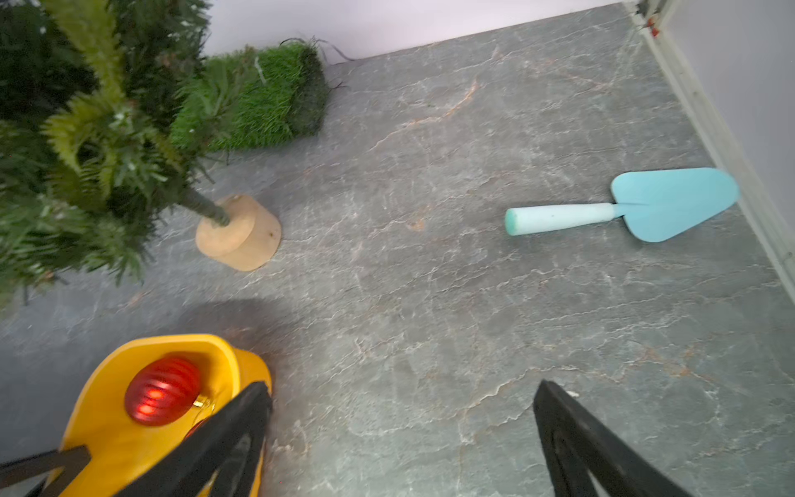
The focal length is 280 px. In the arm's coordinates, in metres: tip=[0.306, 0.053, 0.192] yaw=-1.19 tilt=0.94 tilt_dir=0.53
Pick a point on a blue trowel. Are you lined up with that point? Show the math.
Blue trowel: pixel (645, 206)
Where the gripper would land if it went straight down: (441, 395)
Gap right in the image ~ 0.207 m
Gap up in the image ~ 0.154 m
Image right, in the arm's axes = (cos(yaw), sin(yaw)) = (cos(-1.19), sin(-1.19)) = (0.372, -0.928)
Image up, in the arm's axes = (-sin(yaw), cos(yaw)) = (0.928, 0.372)
Move = gap right * image right + gap up * image up = 0.207 * (0.372, -0.928) + 0.154 * (0.928, 0.372) = (0.220, -0.135) m
Goal = tip + move = (0.306, 0.053) + (0.220, -0.135) = (0.526, -0.082) m
Distance to move = sqrt(0.220**2 + (-0.135)**2) = 0.258 m
Lined up (within 0.02 m)? 0.258 >= 0.02, so no
